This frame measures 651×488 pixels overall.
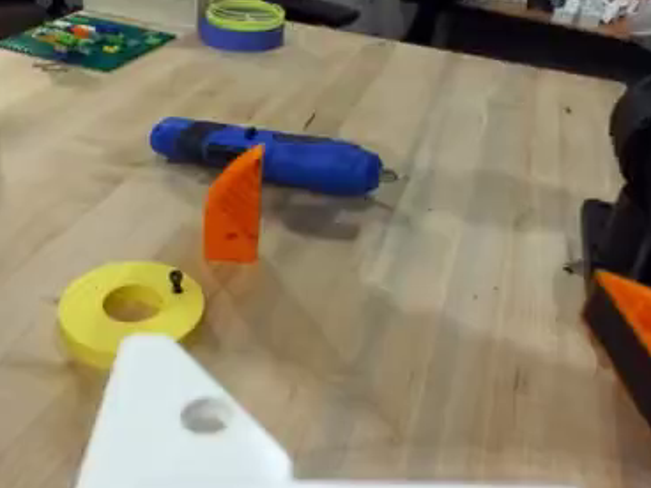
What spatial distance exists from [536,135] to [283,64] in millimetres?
325

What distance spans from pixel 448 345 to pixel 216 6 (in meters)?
0.673

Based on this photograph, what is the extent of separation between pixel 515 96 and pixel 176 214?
499 millimetres

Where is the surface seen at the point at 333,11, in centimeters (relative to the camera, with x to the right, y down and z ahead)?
(1.5, -48.3, 135.3)

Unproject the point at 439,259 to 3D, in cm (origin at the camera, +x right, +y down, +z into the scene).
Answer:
(8.8, 1.2, 50.8)

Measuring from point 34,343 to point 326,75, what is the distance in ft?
1.792

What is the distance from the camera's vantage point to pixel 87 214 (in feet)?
1.645

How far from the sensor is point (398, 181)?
606 mm

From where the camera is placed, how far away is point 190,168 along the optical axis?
1.909ft

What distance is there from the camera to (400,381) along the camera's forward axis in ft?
1.291

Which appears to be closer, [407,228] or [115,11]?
[407,228]

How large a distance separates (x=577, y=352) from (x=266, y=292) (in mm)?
212

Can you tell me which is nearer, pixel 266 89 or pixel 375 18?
pixel 266 89

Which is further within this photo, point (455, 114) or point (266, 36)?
point (266, 36)

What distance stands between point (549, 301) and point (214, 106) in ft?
1.339

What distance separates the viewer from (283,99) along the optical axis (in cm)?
74.0

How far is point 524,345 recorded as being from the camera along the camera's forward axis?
0.434 metres

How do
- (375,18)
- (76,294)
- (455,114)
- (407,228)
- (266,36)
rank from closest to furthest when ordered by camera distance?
(76,294)
(407,228)
(455,114)
(266,36)
(375,18)

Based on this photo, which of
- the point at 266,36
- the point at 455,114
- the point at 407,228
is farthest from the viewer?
the point at 266,36

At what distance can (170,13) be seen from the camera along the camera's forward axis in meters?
0.906

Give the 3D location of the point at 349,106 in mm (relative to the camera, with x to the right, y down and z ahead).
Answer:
(26, -156, 739)

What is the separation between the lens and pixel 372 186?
55.8 cm

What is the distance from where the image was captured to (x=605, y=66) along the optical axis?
68.29 inches
